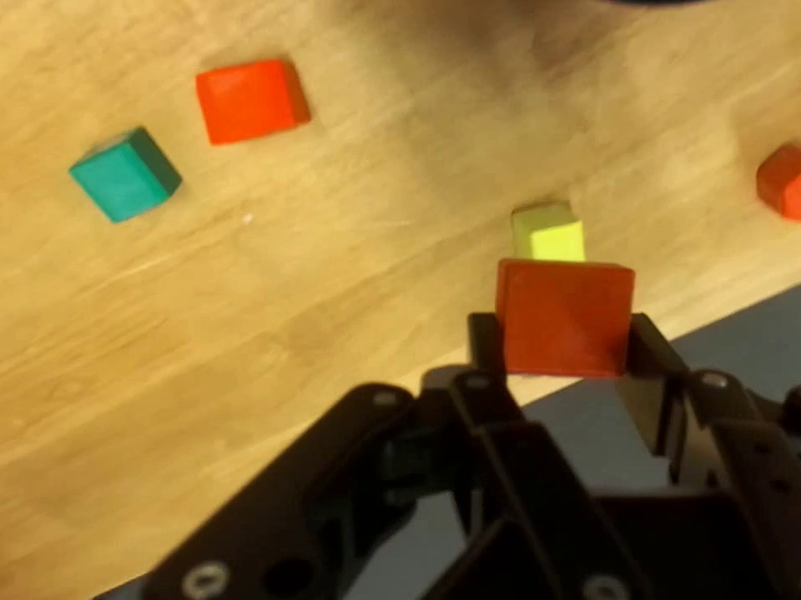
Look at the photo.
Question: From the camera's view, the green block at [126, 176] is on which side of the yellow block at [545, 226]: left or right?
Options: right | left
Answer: left

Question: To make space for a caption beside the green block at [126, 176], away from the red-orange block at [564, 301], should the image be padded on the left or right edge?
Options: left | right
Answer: left

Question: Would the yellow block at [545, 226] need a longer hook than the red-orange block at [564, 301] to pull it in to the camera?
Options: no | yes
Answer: yes

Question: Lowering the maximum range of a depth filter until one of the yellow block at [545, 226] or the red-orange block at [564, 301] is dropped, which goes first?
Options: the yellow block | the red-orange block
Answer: the yellow block

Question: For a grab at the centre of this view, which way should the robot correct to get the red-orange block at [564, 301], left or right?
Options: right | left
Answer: right

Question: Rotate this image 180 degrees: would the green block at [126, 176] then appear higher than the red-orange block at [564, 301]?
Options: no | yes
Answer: no

